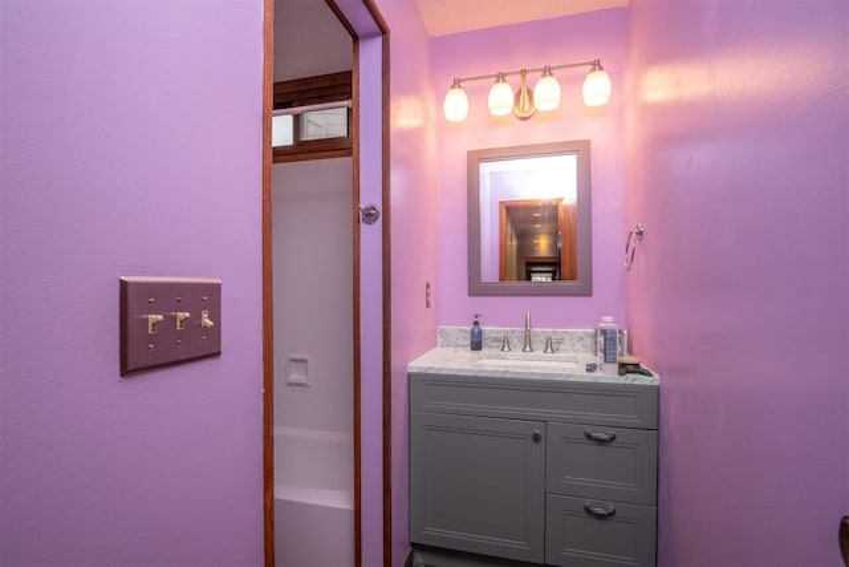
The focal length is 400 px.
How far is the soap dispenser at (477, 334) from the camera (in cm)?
211.5
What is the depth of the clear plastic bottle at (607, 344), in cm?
178.4
